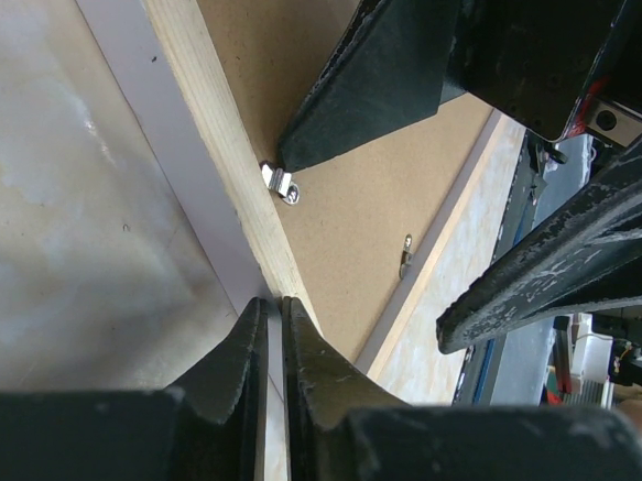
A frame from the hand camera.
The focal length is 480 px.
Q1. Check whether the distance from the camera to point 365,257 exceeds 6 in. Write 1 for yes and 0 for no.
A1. 1

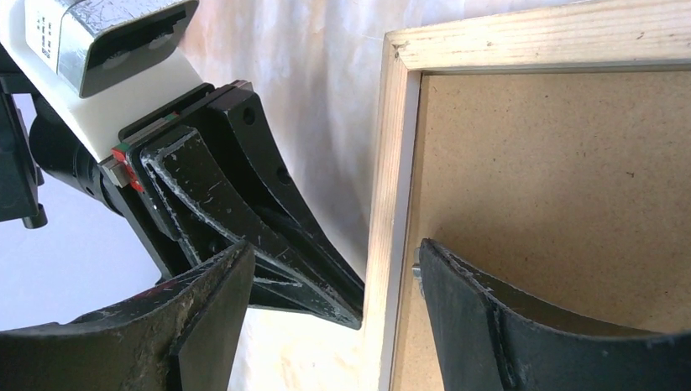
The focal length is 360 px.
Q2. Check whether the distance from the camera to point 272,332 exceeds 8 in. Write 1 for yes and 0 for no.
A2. 1

